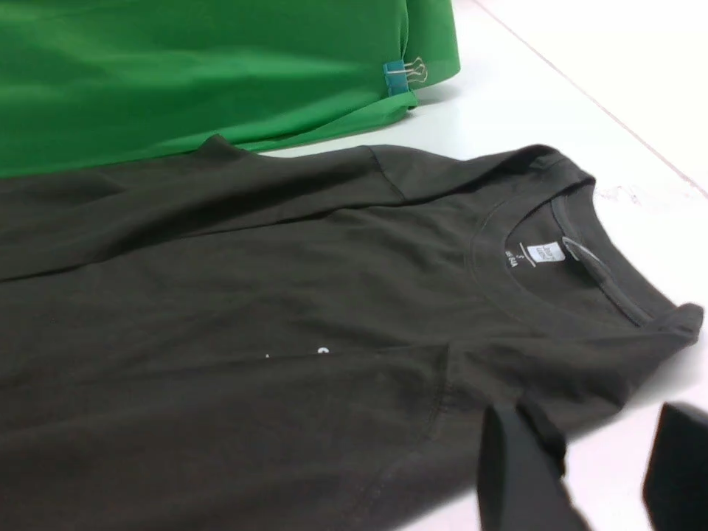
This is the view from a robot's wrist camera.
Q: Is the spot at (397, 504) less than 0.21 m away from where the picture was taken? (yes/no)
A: No.
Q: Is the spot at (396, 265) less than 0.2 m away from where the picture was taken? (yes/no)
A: No.
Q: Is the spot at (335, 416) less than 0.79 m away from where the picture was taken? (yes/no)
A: Yes.
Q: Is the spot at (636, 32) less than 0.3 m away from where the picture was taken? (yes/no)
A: No.
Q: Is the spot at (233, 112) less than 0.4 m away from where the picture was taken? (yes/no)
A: No.
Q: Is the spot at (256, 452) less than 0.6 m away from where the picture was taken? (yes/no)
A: Yes.
